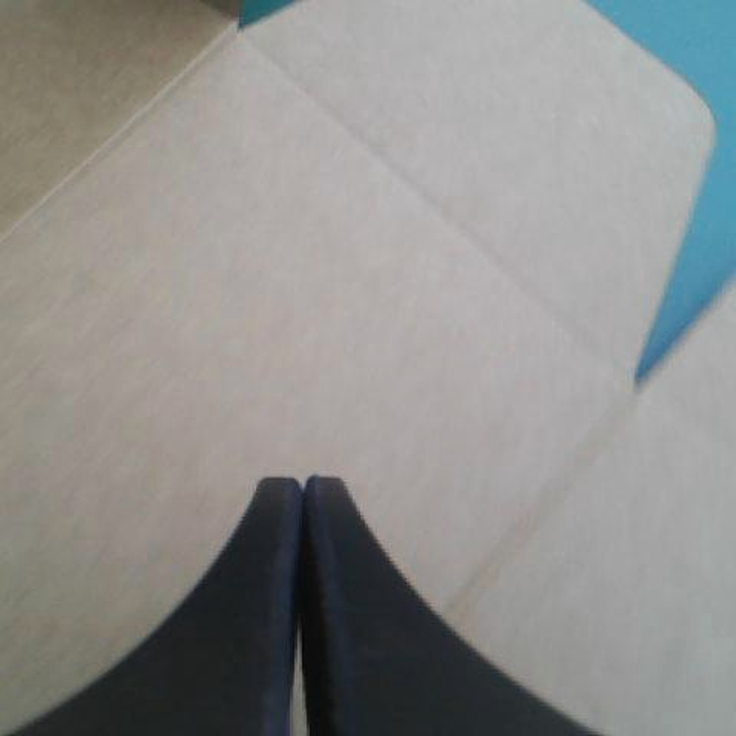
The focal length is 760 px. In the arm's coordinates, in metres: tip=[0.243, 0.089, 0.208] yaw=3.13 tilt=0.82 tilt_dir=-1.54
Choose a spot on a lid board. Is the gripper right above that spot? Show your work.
Lid board: at (189, 307)
Going straight down, the gripper lands at: (309, 614)
Gap right in the picture ≈ -0.045 m
Gap up in the picture ≈ 0.105 m
Picture right, in the arm's axes = (cos(yaw), sin(yaw)) = (cos(3.13), sin(3.13)) = (-1.000, 0.012)
Picture up, in the arm's axes = (-sin(yaw), cos(yaw)) = (-0.012, -1.000)
Move = gap right × picture right + gap up × picture up = -0.045 × (-1.000, 0.012) + 0.105 × (-0.012, -1.000) = (0.044, -0.106) m
New position = tip + move = (0.243, 0.089) + (0.044, -0.106) = (0.287, -0.017) m
Length of the move = √(0.044² + (-0.106)²) = 0.115 m
Lined up (within 0.02 m)? 0.115 ≥ 0.02, so no
